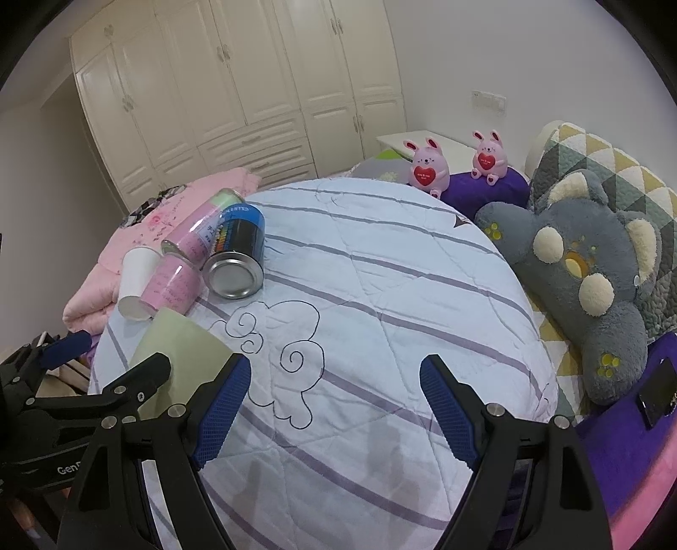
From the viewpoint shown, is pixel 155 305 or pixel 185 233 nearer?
pixel 155 305

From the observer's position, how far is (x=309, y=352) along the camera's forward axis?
20.4 cm

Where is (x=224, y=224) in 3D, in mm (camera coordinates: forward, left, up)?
(270, 123, 74)

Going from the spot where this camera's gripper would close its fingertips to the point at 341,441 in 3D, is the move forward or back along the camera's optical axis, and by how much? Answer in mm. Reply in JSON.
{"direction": "forward", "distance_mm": 20}

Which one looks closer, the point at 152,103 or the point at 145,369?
the point at 145,369

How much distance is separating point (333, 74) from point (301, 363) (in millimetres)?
1966

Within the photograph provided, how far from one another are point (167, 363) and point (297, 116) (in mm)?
1915

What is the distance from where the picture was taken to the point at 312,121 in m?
1.598

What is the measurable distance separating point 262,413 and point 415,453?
0.365ft

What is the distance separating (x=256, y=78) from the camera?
1281 mm

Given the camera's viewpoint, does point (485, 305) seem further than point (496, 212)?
No

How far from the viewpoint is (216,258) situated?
0.763 feet

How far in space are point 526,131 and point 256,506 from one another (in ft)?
4.302

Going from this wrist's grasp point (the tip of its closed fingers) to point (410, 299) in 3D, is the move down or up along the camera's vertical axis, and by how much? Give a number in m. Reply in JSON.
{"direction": "up", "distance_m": 0.028}

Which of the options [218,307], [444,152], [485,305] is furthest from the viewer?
[444,152]

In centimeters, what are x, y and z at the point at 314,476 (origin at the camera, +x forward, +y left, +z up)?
(13.5, 1.2, -11.8)

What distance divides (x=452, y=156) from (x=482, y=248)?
1111 millimetres

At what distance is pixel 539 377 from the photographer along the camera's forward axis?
15.7 cm

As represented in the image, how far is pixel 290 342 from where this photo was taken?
0.215 m

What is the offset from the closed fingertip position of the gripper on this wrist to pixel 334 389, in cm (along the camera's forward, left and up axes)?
(4.9, 0.1, -3.4)

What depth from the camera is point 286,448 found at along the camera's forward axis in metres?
0.151

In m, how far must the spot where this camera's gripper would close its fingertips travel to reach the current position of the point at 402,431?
0.071

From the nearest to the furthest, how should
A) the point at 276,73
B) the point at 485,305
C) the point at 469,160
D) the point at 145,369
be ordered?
the point at 145,369, the point at 485,305, the point at 469,160, the point at 276,73

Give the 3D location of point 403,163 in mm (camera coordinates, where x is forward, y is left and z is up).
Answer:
(1102, -331, 597)

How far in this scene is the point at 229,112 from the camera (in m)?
1.398

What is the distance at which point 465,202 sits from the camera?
616 millimetres

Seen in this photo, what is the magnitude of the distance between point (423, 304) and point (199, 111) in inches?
76.98
